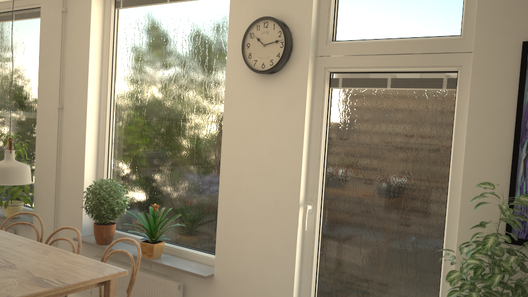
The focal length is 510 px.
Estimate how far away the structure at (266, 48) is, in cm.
332.1
